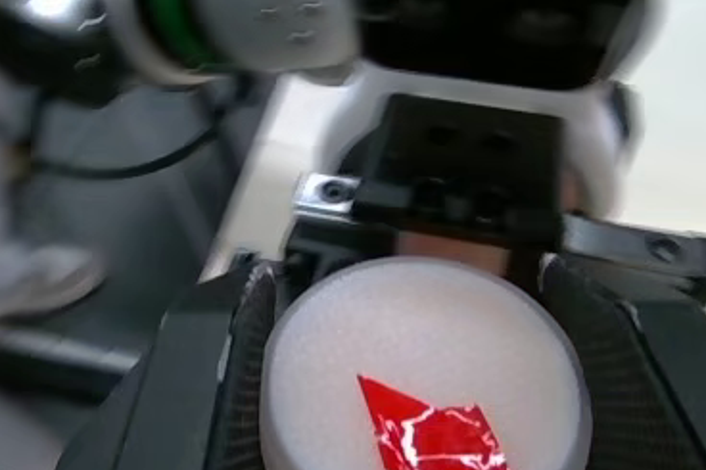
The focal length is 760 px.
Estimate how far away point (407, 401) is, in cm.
7.9
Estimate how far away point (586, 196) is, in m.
0.159
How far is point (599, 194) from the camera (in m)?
0.160
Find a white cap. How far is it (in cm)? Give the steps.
Position in the image: (424, 430)
Edges: (261, 442), (588, 442)
Apparent span = 588 - 261 = 327 px
Actual span ≈ 3.3 cm
Depth = focal length × actual span / apparent span = 760 × 3.3 / 327 = 7.7 cm
